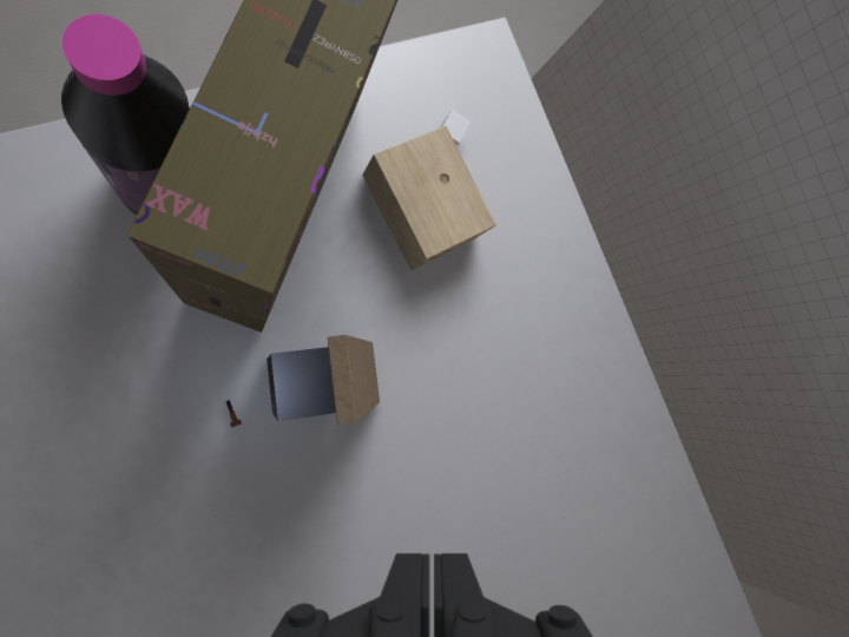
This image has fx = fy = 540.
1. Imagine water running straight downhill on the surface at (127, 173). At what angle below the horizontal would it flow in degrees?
90°
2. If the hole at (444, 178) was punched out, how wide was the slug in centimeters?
0.8 centimetres
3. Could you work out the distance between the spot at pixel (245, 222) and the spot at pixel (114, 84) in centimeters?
9.0 centimetres
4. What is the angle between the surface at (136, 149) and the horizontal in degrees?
63°
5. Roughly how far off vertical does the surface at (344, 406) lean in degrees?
71°
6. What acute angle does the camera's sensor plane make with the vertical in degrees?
71°
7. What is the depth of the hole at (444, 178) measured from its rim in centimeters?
0.3 centimetres
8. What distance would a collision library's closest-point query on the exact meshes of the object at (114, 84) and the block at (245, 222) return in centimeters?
1.7 centimetres
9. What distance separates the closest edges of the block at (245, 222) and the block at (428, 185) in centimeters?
2.5 centimetres
